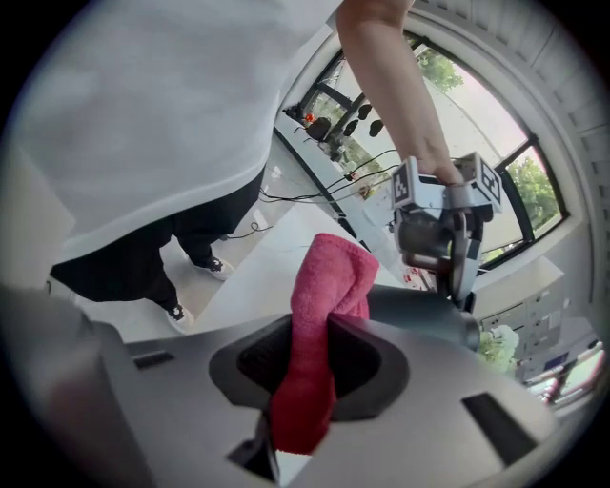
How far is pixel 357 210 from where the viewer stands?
141.7 cm

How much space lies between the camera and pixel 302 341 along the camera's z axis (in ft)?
0.281

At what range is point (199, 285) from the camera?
78.9 cm

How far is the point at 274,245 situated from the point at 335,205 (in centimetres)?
172.2

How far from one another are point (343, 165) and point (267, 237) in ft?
6.495

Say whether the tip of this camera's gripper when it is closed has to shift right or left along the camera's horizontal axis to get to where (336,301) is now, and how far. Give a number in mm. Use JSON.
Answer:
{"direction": "right", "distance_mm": 27}

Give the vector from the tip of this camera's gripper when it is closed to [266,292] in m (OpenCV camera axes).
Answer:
(-0.056, 0.019, 0.088)

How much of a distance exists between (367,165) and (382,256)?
1.239 metres

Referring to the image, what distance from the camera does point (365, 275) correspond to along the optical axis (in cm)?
11.4

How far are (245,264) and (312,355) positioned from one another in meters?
0.153

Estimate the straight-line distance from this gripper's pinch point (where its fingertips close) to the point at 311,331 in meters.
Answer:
0.022

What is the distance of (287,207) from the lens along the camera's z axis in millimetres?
1471

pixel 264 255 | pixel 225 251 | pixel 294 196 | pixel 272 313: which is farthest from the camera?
pixel 294 196

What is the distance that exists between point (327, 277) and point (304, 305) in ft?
0.086

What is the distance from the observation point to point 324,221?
34.5 centimetres

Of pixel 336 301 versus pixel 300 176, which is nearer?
pixel 336 301

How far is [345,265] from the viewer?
11.5 cm

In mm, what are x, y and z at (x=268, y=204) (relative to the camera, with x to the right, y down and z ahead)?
(-413, -367, 1350)

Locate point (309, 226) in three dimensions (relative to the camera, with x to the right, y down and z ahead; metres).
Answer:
(-0.003, -0.033, 0.305)

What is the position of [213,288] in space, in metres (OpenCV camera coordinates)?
(-0.640, 0.305, 0.814)

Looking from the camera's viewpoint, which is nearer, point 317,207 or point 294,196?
point 317,207

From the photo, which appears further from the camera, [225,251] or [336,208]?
[336,208]

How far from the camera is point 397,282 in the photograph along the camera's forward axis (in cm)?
44.1

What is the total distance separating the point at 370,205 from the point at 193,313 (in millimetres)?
1652

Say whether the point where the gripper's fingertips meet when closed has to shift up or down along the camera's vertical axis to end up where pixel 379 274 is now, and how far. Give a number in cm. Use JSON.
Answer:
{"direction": "down", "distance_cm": 4.1}

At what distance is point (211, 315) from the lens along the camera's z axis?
140mm

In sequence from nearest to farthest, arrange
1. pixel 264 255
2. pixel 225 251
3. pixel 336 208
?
pixel 264 255 → pixel 225 251 → pixel 336 208
